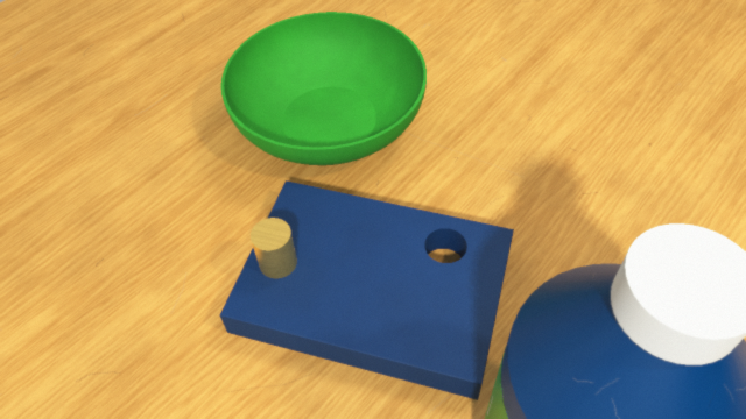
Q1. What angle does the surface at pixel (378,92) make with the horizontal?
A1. ~30°

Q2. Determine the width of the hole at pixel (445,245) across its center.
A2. ~2.1cm

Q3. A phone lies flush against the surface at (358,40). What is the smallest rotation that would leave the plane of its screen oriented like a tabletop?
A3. ~61°

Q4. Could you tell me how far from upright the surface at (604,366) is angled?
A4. ~35°

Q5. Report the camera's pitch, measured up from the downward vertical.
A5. ~38°

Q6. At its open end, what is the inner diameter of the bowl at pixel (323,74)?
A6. ~11.4cm

